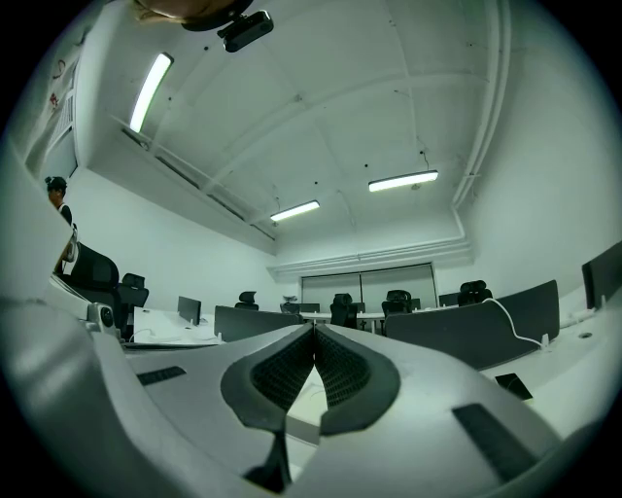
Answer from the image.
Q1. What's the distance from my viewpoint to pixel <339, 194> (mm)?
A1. 3189mm

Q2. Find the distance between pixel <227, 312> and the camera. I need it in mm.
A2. 982mm

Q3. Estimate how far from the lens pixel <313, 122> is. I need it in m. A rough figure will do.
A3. 1.87m

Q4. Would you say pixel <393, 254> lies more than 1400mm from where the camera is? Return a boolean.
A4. True

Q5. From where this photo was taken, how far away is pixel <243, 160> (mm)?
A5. 2390mm

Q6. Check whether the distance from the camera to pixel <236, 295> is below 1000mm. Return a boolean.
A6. False

